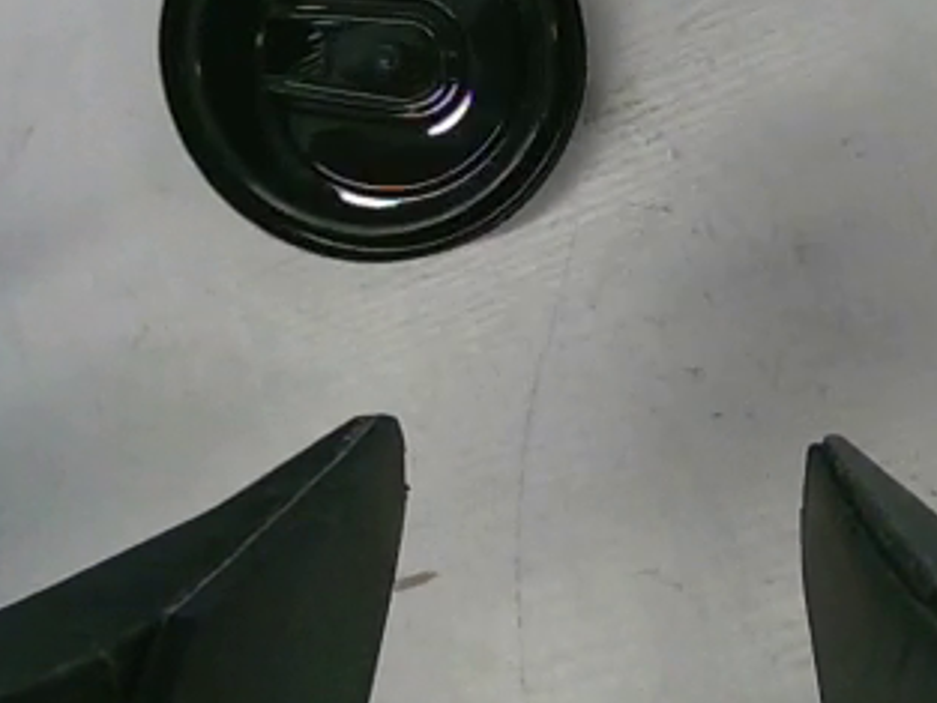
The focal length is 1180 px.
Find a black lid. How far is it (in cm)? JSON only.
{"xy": [375, 19], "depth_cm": 26.1}
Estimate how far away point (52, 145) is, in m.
0.294
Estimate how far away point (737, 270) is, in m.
0.280
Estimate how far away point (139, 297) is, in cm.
29.7
